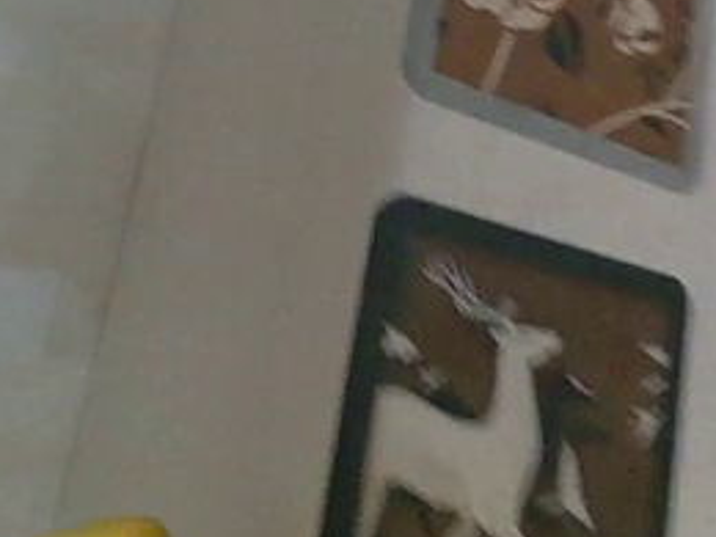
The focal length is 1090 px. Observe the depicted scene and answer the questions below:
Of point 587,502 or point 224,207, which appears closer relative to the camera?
point 587,502

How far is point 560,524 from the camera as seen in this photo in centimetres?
10.4

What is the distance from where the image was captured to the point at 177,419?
0.429ft

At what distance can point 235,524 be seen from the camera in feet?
0.357

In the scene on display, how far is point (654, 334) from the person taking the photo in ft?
0.366

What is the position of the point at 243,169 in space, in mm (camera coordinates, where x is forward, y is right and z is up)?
(133, -13, 12)

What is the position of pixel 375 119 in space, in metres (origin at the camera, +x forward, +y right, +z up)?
(0.103, 0.002, 0.014)

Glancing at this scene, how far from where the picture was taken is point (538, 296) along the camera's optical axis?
4.14 inches

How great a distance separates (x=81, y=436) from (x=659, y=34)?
102 millimetres

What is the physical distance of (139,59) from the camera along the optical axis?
17.8cm

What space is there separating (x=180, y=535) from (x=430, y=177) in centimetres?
4.8

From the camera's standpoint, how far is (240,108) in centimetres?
14.0

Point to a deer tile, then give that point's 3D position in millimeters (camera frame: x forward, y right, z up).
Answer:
[499,428], at (102, 13, -15)

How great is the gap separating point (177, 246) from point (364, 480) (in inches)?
2.45

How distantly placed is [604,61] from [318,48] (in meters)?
0.032

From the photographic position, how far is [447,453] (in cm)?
9.9

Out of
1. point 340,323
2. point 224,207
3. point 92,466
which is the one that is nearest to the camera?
point 340,323

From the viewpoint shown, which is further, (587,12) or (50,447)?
(50,447)
